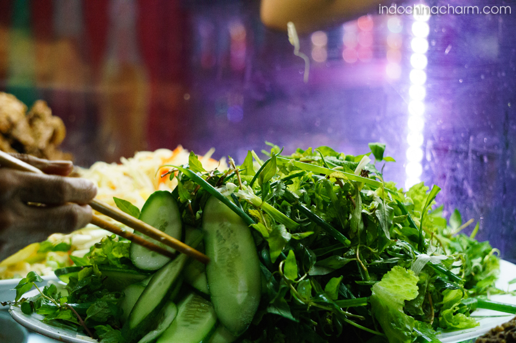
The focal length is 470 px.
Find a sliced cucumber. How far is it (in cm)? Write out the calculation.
Position in the image: (231, 266)
Edge pixels: (215, 197), (242, 332)
Size in the image = √((242 − 215)² + (332 − 197)²) = 138 px
Actual size ≈ 9.3 cm
Distance from the camera = focal length × actual size ÷ size in the image = 470 × 9.3 ÷ 138 = 31.7 cm
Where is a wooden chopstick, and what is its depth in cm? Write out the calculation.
Position in the image: (148, 230)
Edge pixels: (89, 203), (208, 261)
Size in the image = √((208 − 89)² + (261 − 203)²) = 132 px
Actual size ≈ 8.8 cm
Distance from the camera = focal length × actual size ÷ size in the image = 470 × 8.8 ÷ 132 = 31.3 cm
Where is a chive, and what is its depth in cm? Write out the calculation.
Position in the image: (327, 170)
Edge pixels: (276, 157), (380, 183)
Size in the image = √((380 − 276)² + (183 − 157)²) = 107 px
Actual size ≈ 8.6 cm
Distance from the camera = focal length × actual size ÷ size in the image = 470 × 8.6 ÷ 107 = 37.8 cm
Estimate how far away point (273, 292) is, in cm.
31.1
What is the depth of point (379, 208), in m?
0.350
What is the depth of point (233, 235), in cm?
32.8
